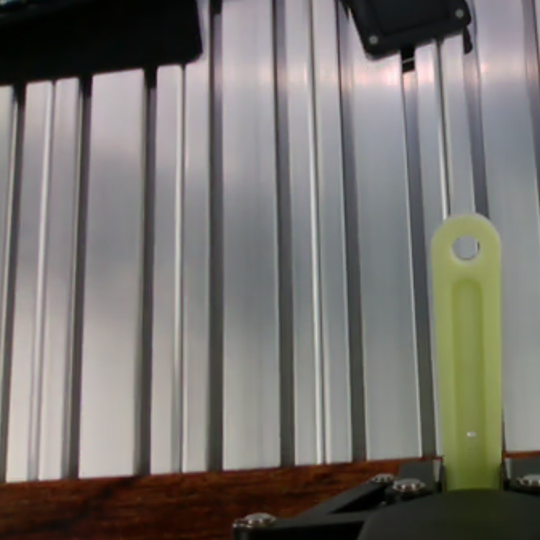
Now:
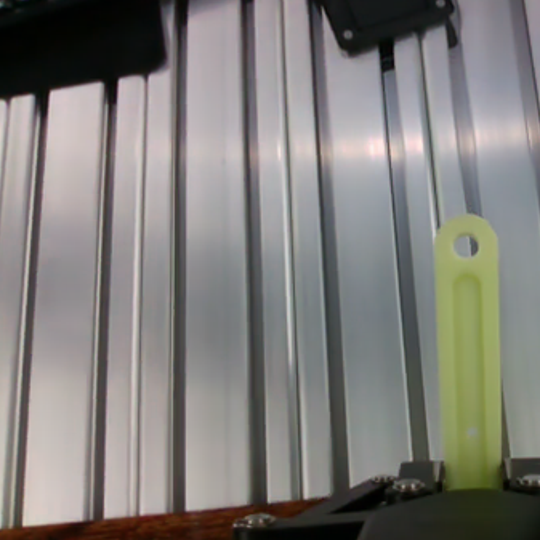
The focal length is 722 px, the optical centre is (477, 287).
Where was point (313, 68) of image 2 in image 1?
[338, 61]
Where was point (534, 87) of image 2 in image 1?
[539, 89]
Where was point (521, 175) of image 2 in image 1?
[525, 168]
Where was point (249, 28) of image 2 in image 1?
[279, 18]
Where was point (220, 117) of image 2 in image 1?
[254, 106]
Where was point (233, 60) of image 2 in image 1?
[266, 53]
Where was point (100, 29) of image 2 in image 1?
[143, 20]
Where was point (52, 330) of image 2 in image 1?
[95, 295]
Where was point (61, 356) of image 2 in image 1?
[104, 318]
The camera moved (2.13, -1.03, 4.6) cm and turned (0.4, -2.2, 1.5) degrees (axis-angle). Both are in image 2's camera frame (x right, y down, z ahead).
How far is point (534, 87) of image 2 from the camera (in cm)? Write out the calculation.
Same point in image 1: (539, 89)
Lens distortion: small
With the camera's turn undone = (539, 89) rotated by (-0.4, 2.2, -1.5) degrees = (562, 92)
Shift in x = 562 − 534 = 28 px
Pixels from centre = 562 − 477 = 85 px
Depth = (focal length × move right − pixels from centre × move ahead) / shift = (722 × 2.13 − 85 × 4.6) / 28 = (1537.86 − 391) / 28 = 1146.86 / 28 = 41.0 cm
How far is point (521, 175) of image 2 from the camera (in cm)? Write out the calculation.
Same point in image 1: (525, 168)
Lens distortion: small
With the camera's turn undone = (525, 168) rotated by (-0.4, 2.2, -1.5) degrees = (550, 171)
Shift in x = 550 − 521 = 29 px
Pixels from centre = 550 − 477 = 73 px
Depth = (focal length × move right − pixels from centre × move ahead) / shift = (722 × 2.13 − 73 × 4.6) / 29 = (1537.86 − 335.8) / 29 = 1202.06 / 29 = 41.5 cm
